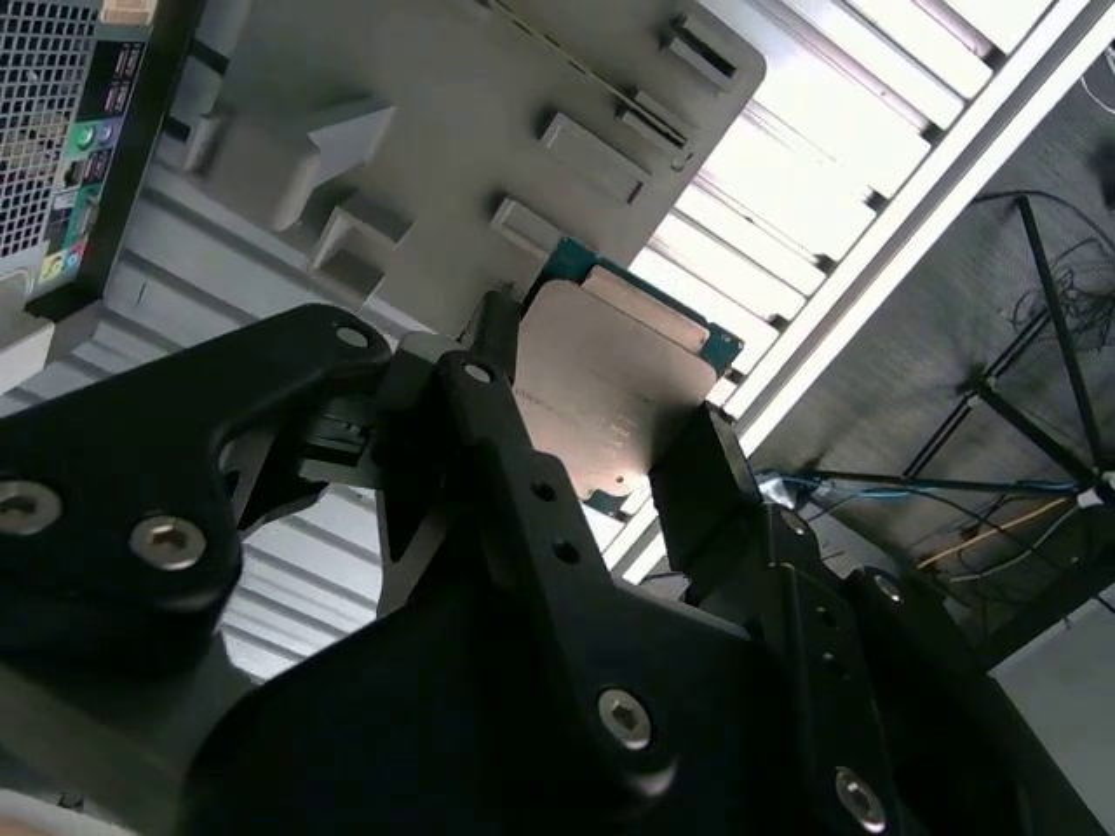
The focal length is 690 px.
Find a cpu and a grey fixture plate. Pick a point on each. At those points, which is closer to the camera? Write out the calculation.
Cpu: at (614, 385), depth ≈ 14.4 cm
Grey fixture plate: at (436, 105), depth ≈ 33.3 cm
Compare the depths: 14.4 < 33.3
Closer to the camera: cpu
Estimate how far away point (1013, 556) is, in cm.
150.0
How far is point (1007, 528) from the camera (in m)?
1.460
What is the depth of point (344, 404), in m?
0.101
